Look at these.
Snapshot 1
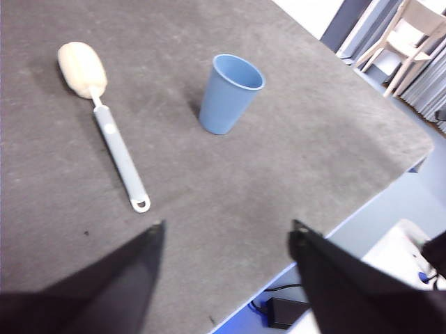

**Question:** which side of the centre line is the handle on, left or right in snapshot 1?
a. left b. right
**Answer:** a. left

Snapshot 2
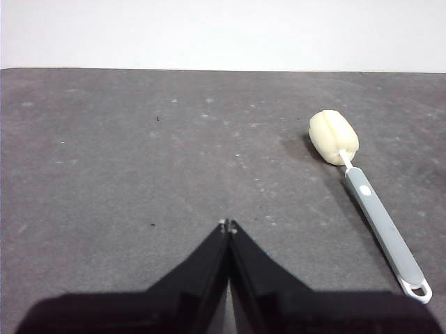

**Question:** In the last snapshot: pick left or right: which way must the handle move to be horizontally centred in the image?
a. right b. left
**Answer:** b. left

